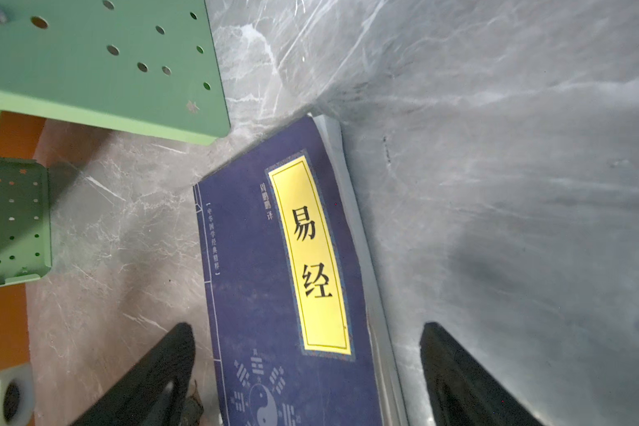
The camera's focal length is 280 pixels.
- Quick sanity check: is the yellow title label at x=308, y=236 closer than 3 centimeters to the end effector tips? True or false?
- False.
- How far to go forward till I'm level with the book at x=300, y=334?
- 36 millimeters.
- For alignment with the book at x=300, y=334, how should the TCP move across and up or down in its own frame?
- 2 millimeters to the left / 49 millimeters down.
